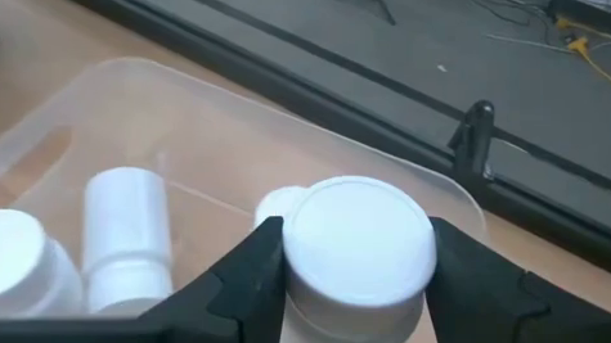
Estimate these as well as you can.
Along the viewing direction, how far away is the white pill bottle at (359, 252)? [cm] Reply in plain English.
Depth: 9.5 centimetres.
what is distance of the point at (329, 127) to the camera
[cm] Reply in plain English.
Somewhere near 32.0 centimetres.
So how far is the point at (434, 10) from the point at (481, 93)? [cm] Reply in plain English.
Estimated: 66.0 centimetres.
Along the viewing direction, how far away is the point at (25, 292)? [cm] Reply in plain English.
Estimated at 14.5 centimetres.
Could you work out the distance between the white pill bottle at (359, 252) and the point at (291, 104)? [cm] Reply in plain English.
Around 24.1 centimetres.
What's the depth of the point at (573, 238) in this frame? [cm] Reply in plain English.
Estimated at 28.2 centimetres.
